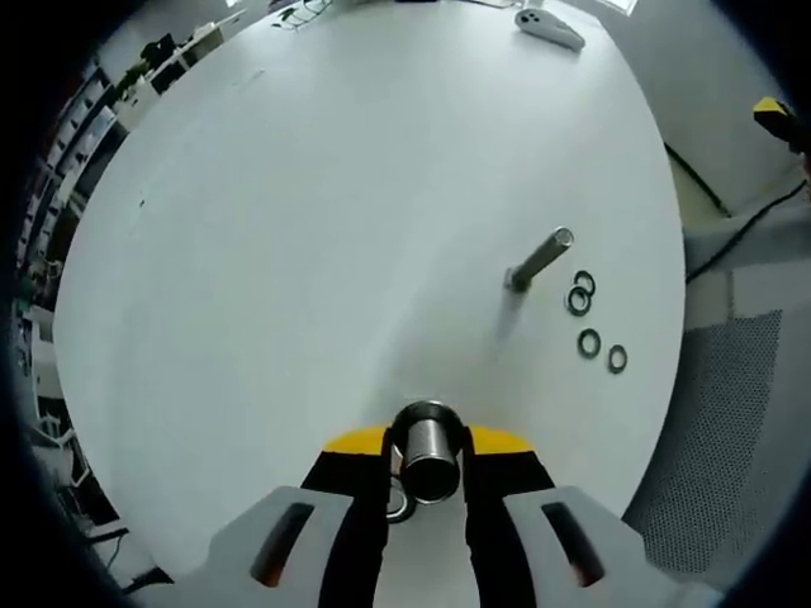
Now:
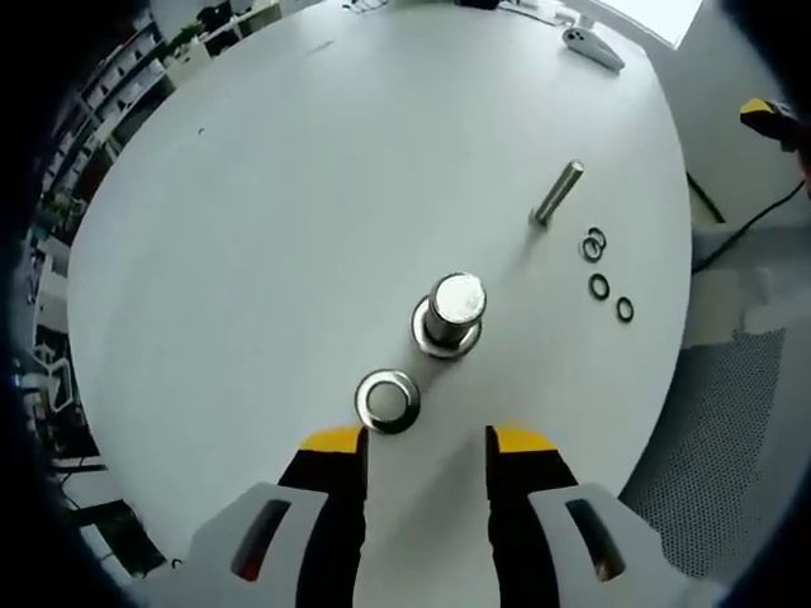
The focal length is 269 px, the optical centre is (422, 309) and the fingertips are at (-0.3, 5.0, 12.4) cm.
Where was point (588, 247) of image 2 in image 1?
[575, 299]
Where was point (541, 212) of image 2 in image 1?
[519, 275]
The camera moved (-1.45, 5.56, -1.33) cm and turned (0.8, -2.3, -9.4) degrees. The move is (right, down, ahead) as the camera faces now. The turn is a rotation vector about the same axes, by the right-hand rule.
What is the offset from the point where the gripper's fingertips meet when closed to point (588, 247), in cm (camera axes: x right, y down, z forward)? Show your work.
In image 1: (575, 299)
Lens distortion: too large to triangulate
Estimated depth ≈ 16.3 cm
Right of the camera ≈ 11.9 cm
Down from the camera ≈ -4.4 cm
Offset = (right, down, depth) − fingertips = (11.9, -4.4, 16.3) − (-0.3, 5.0, 12.4) = (12.2, -9.4, 3.9) cm
Between the fingers? no
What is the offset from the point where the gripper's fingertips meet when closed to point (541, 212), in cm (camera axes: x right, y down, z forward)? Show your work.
In image 1: (519, 275)
Lens distortion: too large to triangulate
Estimated depth ≈ 15.4 cm
Right of the camera ≈ 7.7 cm
Down from the camera ≈ -6.3 cm
Offset = (right, down, depth) − fingertips = (7.7, -6.3, 15.4) − (-0.3, 5.0, 12.4) = (8.0, -11.3, 3.0) cm
Between the fingers? no
